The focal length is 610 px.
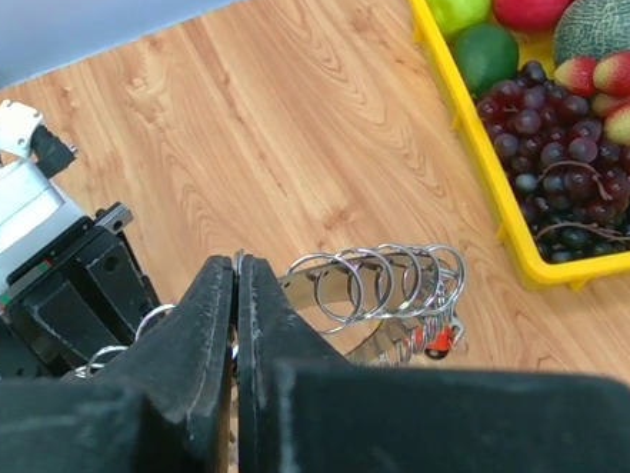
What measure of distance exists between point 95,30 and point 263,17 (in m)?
0.212

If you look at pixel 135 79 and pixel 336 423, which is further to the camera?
pixel 135 79

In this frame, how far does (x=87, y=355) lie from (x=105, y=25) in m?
0.560

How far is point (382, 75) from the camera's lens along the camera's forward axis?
2.197ft

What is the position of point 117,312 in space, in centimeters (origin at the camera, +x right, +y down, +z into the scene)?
(-9.6, 3.7, 29.2)

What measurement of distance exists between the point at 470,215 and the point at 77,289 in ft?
1.314

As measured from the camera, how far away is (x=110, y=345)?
29.3 cm

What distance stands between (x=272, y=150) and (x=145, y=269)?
0.578 feet

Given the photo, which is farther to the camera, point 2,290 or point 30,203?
point 2,290

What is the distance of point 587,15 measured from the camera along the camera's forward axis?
0.572m

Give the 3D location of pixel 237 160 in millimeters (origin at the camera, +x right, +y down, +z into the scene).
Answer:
(-79, -77, 615)

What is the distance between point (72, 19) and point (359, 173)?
396 mm

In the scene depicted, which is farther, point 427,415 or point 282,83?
point 282,83

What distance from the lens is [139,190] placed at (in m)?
0.597

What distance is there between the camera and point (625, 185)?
504mm

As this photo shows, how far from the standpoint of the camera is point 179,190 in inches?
23.54

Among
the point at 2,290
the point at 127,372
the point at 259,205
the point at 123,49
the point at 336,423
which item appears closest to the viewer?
the point at 336,423

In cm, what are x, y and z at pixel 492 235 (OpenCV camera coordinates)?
(15.8, -0.2, 58.1)

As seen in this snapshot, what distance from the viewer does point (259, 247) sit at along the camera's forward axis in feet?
1.870

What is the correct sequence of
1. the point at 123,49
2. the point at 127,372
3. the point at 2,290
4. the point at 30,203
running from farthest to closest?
the point at 123,49
the point at 2,290
the point at 30,203
the point at 127,372

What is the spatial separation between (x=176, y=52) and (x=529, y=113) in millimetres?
390

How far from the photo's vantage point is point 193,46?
69.0 cm

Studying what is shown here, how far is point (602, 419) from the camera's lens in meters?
0.036
